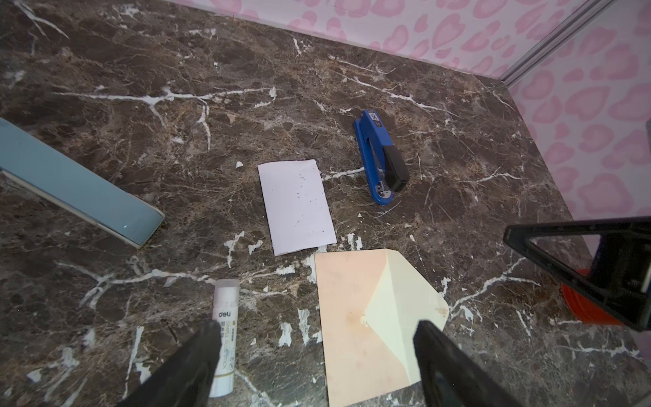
the pale sheet how wide
No need to be exact. Tell me briefly. Approximately 8 centimetres.
the depth at the pale sheet? No need to be exact. Tell me briefly. Approximately 31 centimetres.
Estimate the physical length of the pale sheet from the picture. No need to be exact. Tell me briefly. My estimate is 12 centimetres.
